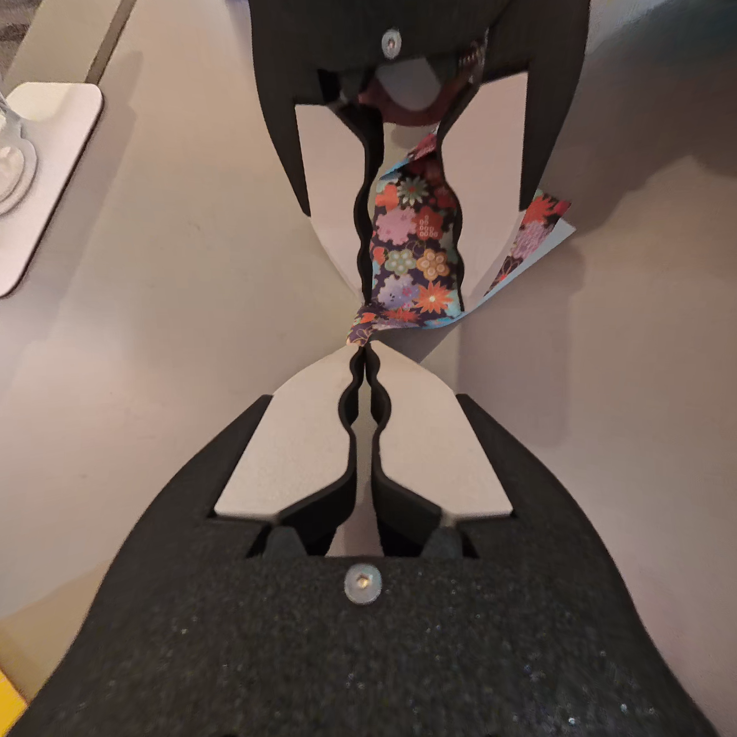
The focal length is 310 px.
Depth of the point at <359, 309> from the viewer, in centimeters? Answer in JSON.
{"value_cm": 17.4}
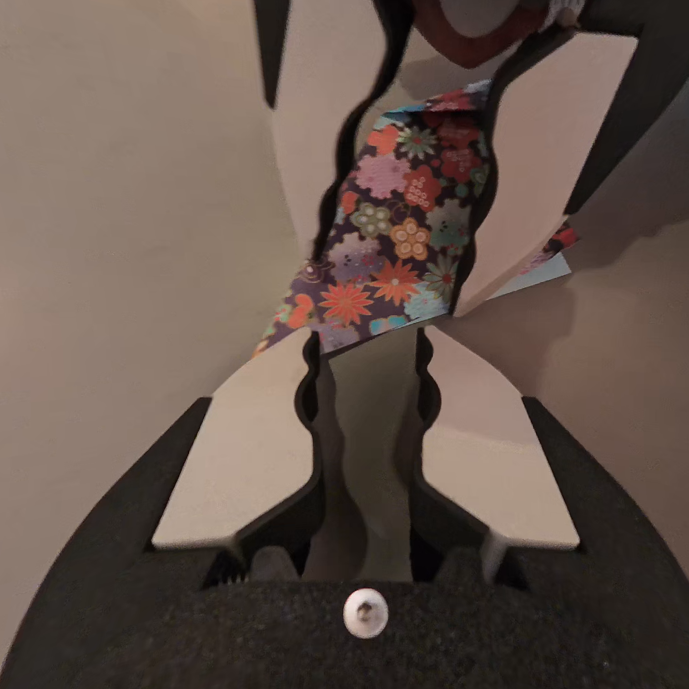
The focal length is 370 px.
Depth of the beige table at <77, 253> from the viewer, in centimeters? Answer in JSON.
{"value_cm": 16.8}
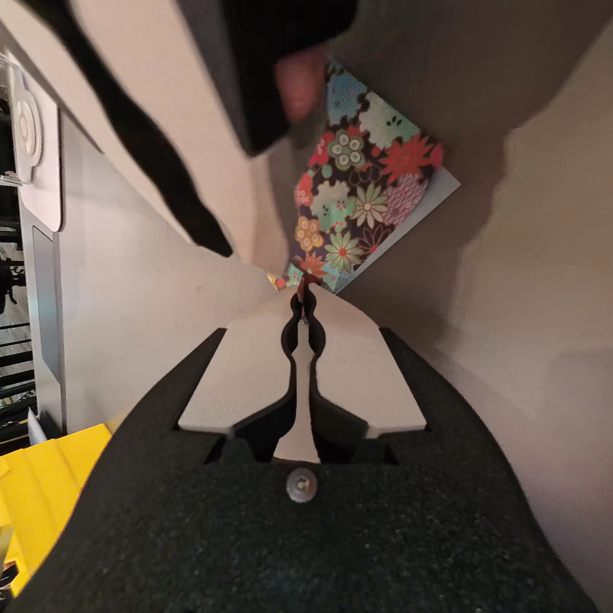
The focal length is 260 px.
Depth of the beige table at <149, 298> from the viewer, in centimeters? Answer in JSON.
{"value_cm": 24.4}
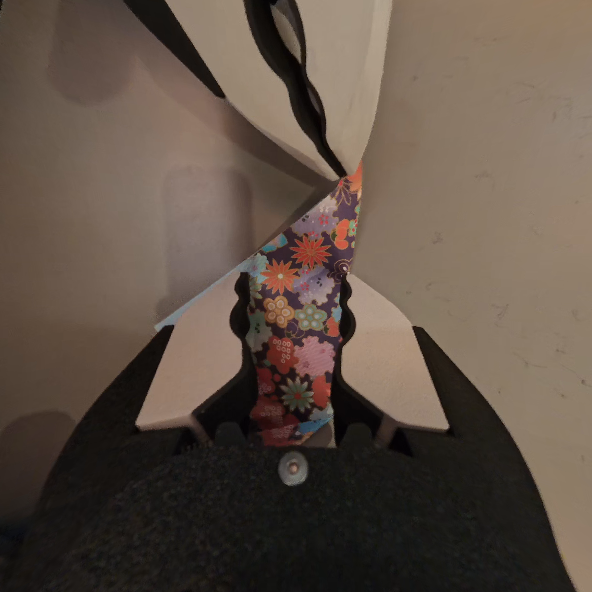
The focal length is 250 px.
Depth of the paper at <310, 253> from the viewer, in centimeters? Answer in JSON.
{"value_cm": 14.0}
